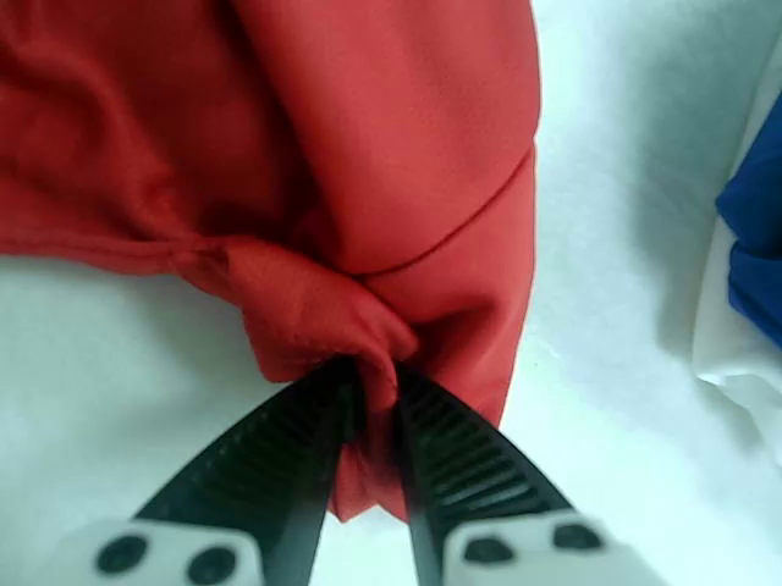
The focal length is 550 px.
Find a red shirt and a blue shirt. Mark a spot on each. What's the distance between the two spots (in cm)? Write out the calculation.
Red shirt: pixel (367, 147), depth ≈ 11.1 cm
Blue shirt: pixel (758, 244), depth ≈ 12.6 cm
Gap in the image plane ≈ 9.0 cm
Depth gap = 12.6 − 11.1 = 1.5 cm
Straight-line distance = √(gap in the image plane² + depth gap²) = √(9.0² + 1.5²) = 9.1 cm
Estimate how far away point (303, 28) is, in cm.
10.5
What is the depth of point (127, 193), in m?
0.112
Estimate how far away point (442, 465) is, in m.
0.094
